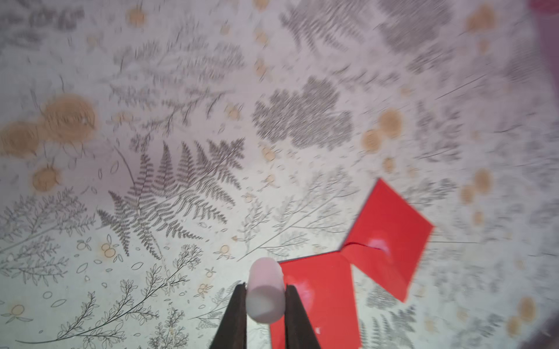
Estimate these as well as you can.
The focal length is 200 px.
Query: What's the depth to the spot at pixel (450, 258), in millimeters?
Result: approximately 259 mm
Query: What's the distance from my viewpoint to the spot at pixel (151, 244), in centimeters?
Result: approximately 18.3 cm
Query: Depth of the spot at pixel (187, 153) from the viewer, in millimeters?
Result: approximately 192 mm
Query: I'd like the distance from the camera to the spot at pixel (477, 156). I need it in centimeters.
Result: approximately 27.3 cm
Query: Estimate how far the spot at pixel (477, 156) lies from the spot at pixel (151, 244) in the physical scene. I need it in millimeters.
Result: approximately 419 mm
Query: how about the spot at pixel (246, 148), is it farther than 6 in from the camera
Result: yes
